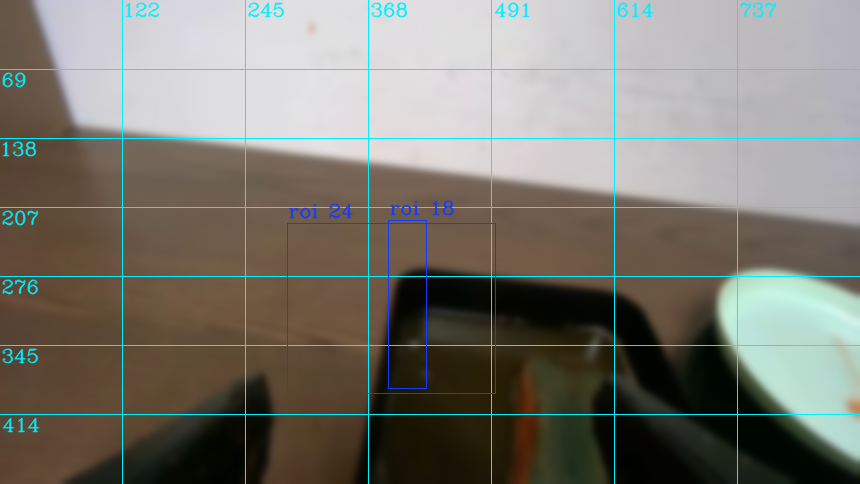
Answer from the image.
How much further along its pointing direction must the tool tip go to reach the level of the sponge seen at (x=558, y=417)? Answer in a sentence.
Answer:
The along-axis distance from the fingertips to the sponge seen at (x=558, y=417) works out to 0.110 metres.
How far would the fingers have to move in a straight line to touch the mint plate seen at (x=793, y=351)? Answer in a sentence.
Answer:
The gap between the jaw tips and the mint plate seen at (x=793, y=351) is about 0.373 metres.
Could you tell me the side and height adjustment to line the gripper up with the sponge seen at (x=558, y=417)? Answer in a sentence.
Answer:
Getting the TCP in line with the sponge seen at (x=558, y=417) takes 0.072 metres right and 0.128 metres down.
